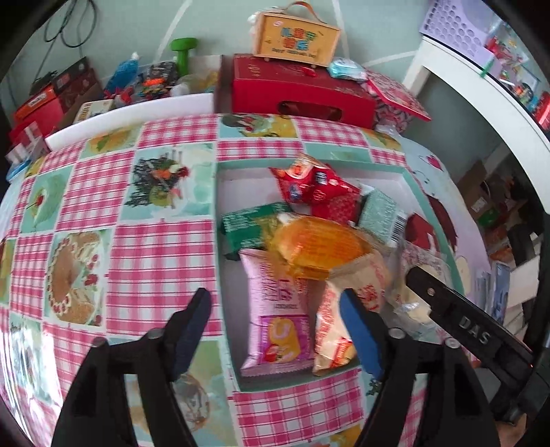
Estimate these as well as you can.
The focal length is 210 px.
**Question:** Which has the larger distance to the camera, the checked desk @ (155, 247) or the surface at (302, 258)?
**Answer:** checked desk @ (155, 247)

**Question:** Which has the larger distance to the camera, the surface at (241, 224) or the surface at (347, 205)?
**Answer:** surface at (347, 205)

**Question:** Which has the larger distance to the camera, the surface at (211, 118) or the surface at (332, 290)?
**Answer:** surface at (211, 118)

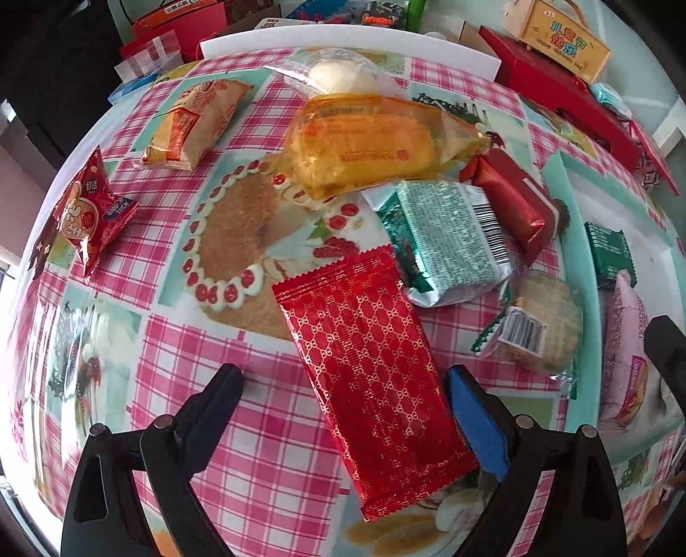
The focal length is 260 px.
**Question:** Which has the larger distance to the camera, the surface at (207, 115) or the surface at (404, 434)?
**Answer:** surface at (207, 115)

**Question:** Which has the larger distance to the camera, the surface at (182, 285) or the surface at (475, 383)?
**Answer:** surface at (182, 285)

